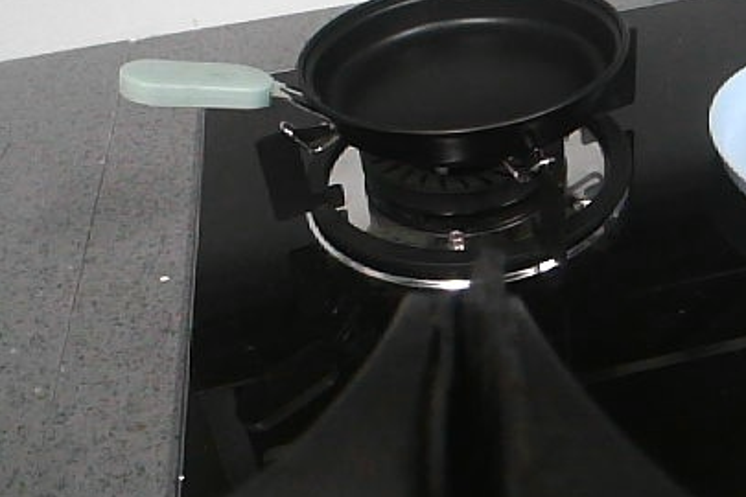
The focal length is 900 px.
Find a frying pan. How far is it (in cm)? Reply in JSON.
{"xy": [472, 70], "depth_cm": 48.8}
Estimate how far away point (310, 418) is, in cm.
36.7
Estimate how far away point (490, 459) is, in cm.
8.8
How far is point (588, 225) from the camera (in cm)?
44.5
